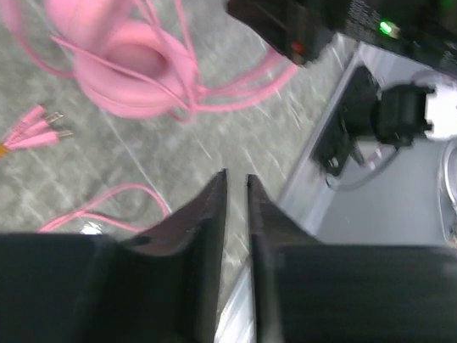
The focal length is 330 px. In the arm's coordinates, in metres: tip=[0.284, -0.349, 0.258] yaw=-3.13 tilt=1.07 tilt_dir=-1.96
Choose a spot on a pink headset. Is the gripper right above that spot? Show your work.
Pink headset: pixel (131, 67)
Where the gripper would land: (112, 167)
Offset right in the image ≈ -0.004 m
Offset up in the image ≈ 0.088 m
Image right, in the arm's axes = (cos(yaw), sin(yaw)) = (cos(-3.13), sin(-3.13)) = (-1.000, -0.012)
Image up, in the arm's axes = (-sin(yaw), cos(yaw)) = (0.012, -1.000)
Move = offset right * image right + offset up * image up = -0.004 * (-1.000, -0.012) + 0.088 * (0.012, -1.000) = (0.005, -0.088) m
Target = tip + move = (0.284, -0.349) + (0.005, -0.088) = (0.289, -0.437) m
Distance to move = sqrt(0.005^2 + (-0.088)^2) = 0.088 m
Lined up (within 0.02 m)? 0.088 >= 0.02, so no
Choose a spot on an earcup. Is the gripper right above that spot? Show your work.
Earcup: pixel (88, 2)
Where the gripper would land: (112, 167)
Offset right in the image ≈ -0.047 m
Offset up in the image ≈ 0.117 m
Image right, in the arm's axes = (cos(yaw), sin(yaw)) = (cos(-3.13), sin(-3.13)) = (-1.000, -0.012)
Image up, in the arm's axes = (-sin(yaw), cos(yaw)) = (0.012, -1.000)
Move = offset right * image right + offset up * image up = -0.047 * (-1.000, -0.012) + 0.117 * (0.012, -1.000) = (0.048, -0.116) m
Target = tip + move = (0.284, -0.349) + (0.048, -0.116) = (0.332, -0.465) m
Distance to move = sqrt(0.048^2 + (-0.116)^2) = 0.126 m
Lined up (within 0.02 m)? 0.126 >= 0.02, so no
